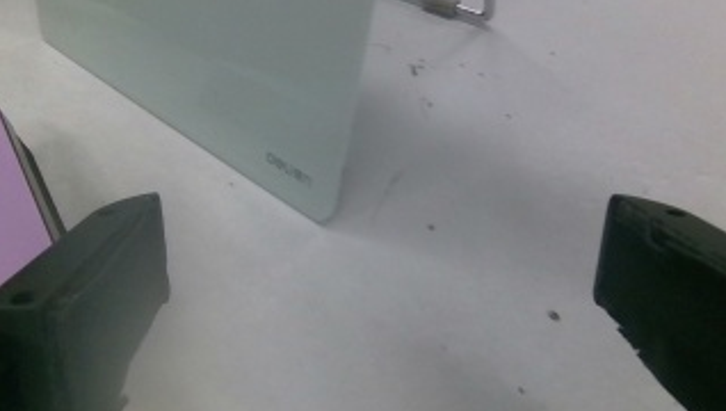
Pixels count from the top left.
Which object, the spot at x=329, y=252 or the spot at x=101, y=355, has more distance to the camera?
The spot at x=329, y=252

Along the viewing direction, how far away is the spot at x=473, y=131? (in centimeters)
20.3 cm

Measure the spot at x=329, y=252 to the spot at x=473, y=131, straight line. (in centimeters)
8.0 cm

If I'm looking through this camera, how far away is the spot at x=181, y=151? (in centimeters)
20.2 cm

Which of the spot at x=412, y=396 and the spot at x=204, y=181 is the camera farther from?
The spot at x=204, y=181

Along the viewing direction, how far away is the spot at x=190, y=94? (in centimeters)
19.3 cm

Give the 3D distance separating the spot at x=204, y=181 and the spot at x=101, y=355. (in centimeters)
12.8 cm

